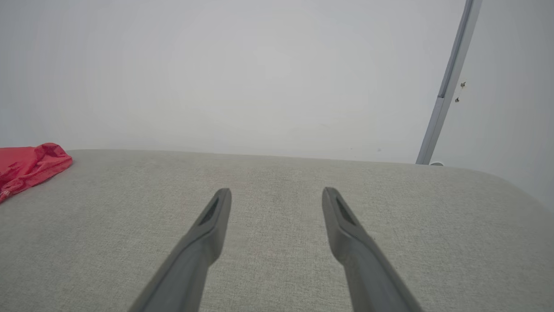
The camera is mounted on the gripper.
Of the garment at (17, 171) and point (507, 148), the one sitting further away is point (507, 148).
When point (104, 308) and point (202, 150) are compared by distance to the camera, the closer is point (104, 308).
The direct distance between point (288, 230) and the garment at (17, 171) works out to 0.516 m.
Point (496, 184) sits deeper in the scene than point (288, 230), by 0.110 m.
